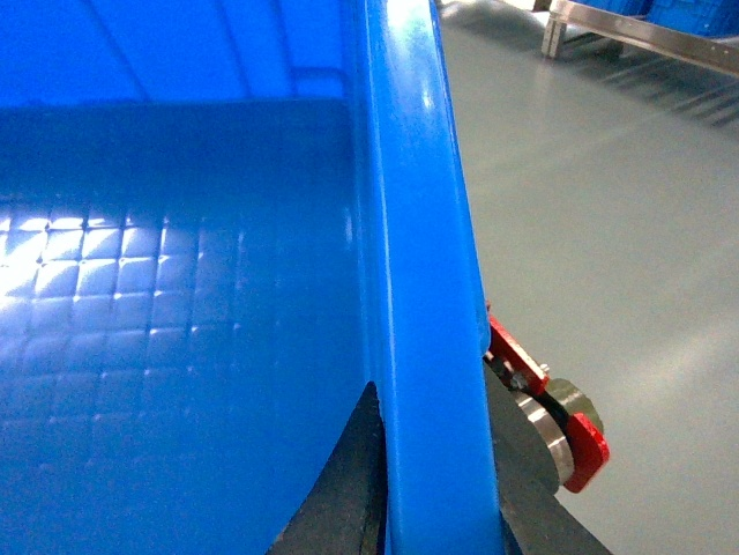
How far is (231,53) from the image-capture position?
25.4 centimetres

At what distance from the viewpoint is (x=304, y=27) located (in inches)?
9.44

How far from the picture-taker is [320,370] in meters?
0.228

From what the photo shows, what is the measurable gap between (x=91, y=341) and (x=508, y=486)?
23.8cm

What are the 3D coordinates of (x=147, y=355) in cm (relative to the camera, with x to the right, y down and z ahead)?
(-11.7, 3.5, 23.3)

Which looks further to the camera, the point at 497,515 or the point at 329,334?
the point at 329,334

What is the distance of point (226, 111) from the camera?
283 mm

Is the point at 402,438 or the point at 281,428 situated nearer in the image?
the point at 402,438

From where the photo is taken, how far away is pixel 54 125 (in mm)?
285

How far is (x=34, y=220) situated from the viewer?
26.4cm

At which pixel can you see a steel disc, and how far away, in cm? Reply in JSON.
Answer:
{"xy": [553, 422], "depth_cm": 37.5}

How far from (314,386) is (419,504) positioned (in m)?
0.164

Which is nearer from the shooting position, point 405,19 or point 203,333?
point 405,19

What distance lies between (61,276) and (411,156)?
0.245 m

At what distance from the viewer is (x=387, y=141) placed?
8.5 centimetres

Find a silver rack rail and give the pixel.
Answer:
[648,32]

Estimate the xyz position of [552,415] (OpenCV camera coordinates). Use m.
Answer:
(0.144, 0.106, 0.379)

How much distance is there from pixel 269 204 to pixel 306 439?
132 millimetres

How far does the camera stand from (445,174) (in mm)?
82
